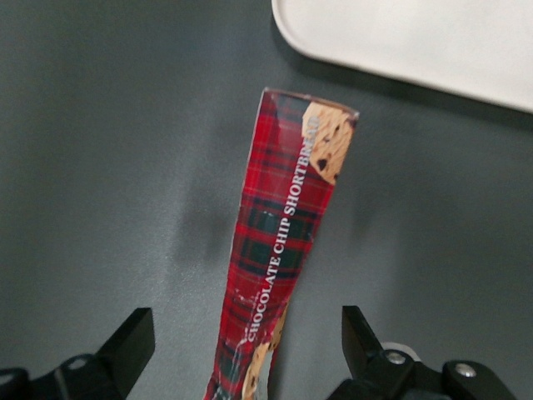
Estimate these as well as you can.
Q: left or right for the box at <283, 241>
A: Right.
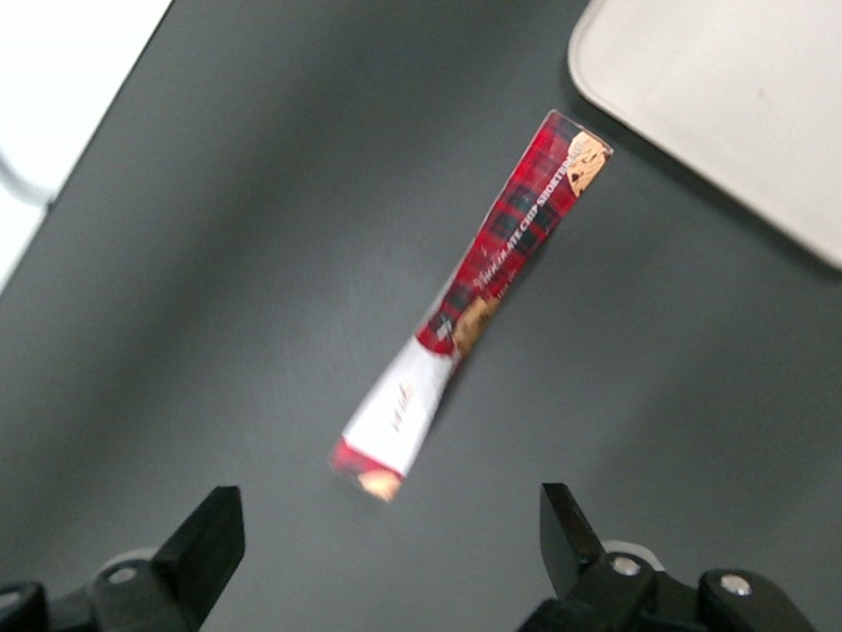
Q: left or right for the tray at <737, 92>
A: Right.
